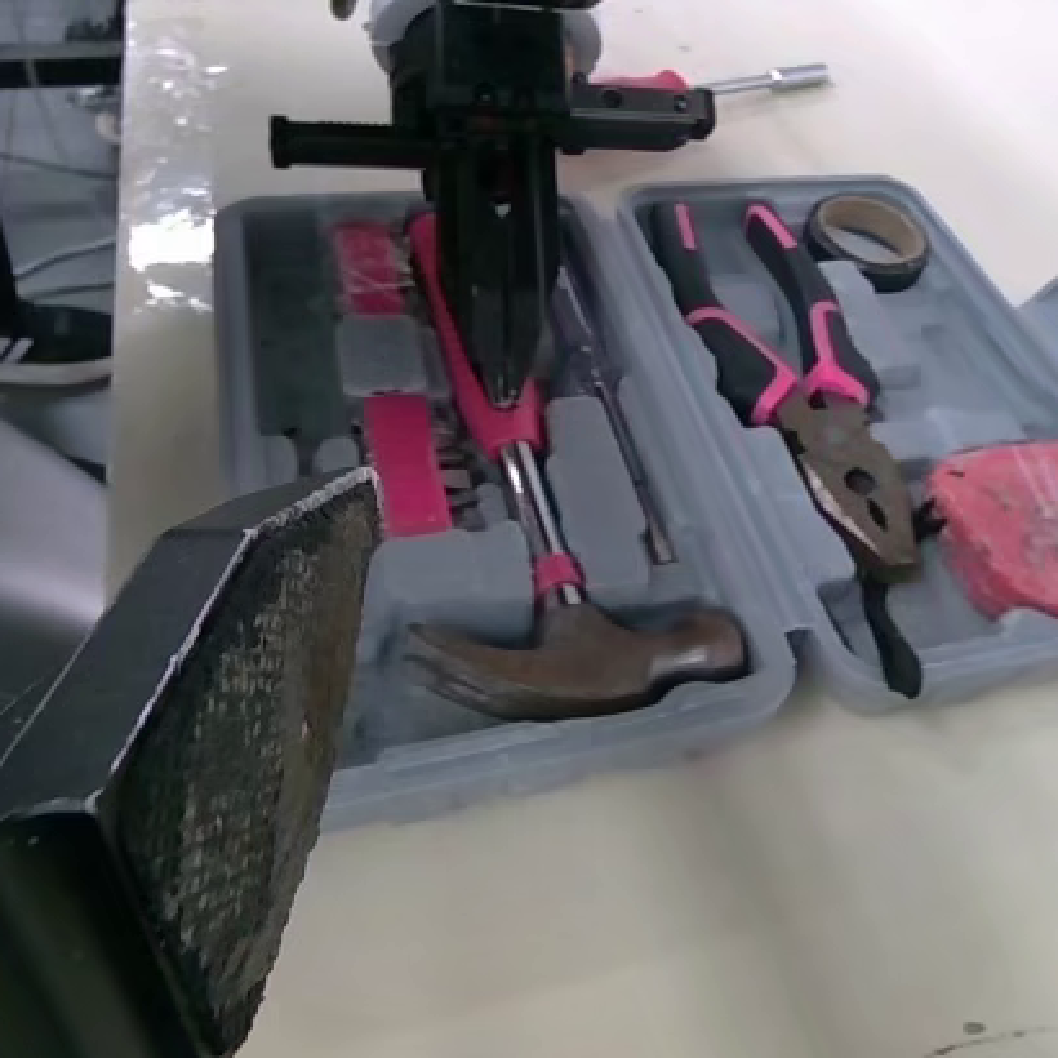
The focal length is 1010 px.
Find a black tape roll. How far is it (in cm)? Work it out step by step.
Pixel: (863, 230)
Endpoints: (813, 206), (924, 267)
Span in pixels = sqrt((924 - 813)^2 + (267 - 206)^2) = 127 px
True span ≈ 4.4 cm
Distance from the camera = focal length * true span / span in pixels = 1010 * 4.4 / 127 = 35.0 cm
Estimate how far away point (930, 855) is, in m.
0.22
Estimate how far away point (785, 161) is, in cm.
40.0
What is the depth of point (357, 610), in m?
0.10
